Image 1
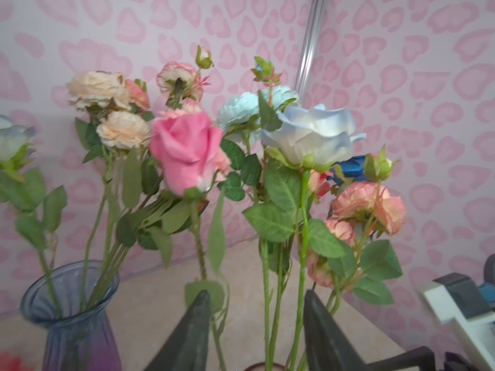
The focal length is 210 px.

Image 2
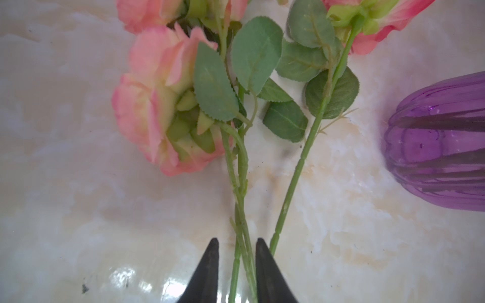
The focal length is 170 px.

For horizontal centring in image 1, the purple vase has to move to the right.
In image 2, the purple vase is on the right.
